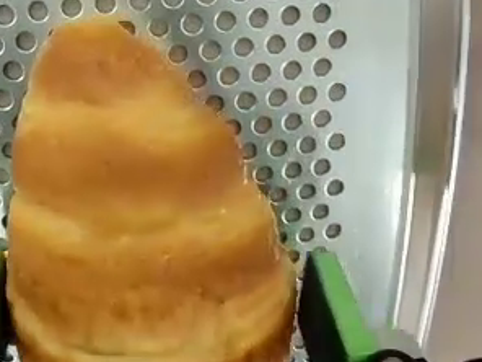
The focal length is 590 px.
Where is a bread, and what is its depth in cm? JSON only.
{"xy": [150, 274], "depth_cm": 10.7}
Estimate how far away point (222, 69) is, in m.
0.145
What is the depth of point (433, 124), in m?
0.149
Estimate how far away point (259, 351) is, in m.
0.116
